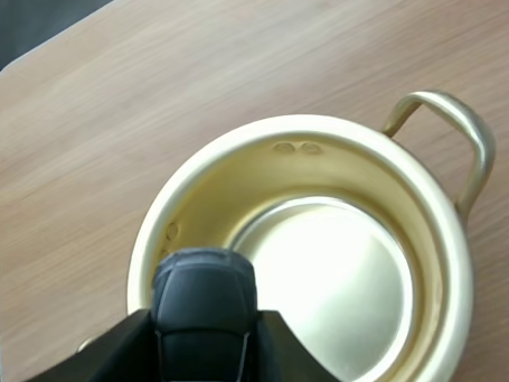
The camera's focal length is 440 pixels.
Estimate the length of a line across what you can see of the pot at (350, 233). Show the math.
Actual size ≈ 15.1 cm
Edge pixels: (184, 163), (473, 274)
Size in pixels = √((473 − 184)² + (274 − 163)²) = 310 px
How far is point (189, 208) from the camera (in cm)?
24.9
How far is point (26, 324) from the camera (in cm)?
33.1
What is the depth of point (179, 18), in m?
0.385
